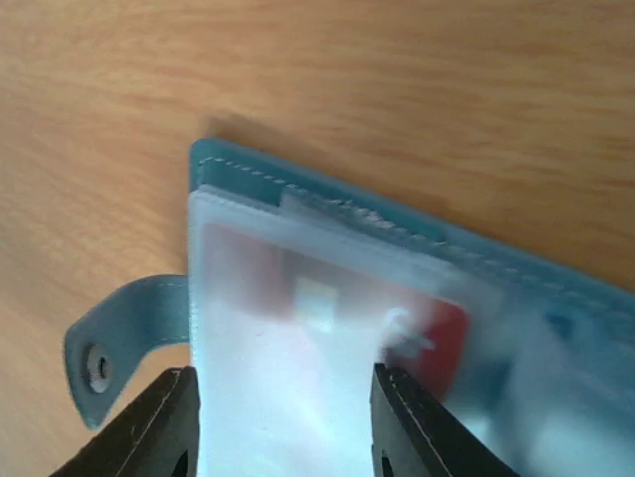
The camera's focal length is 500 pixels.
Prompt: Please report the distance between the lens and the surface at x=601, y=271.
Response: 7.5 cm

Prompt: does the surface at x=257, y=172 sit closer to the lens than the surface at x=461, y=53 does
Reply YES or NO.
Response: NO

Prompt: Does the surface at x=394, y=17 sit beyond the 10 cm mark from the camera? Reply YES or NO.
Response: NO

Prompt: How far from the surface at x=432, y=310 is the surface at x=601, y=271?
Response: 2.5 cm

Prompt: I want to know how far the surface at x=77, y=122 is from the camera.
Response: 14.1 cm

Prompt: Is distance camera to the surface at x=235, y=15 smaller than 7 cm? Reply YES or NO.
Response: NO

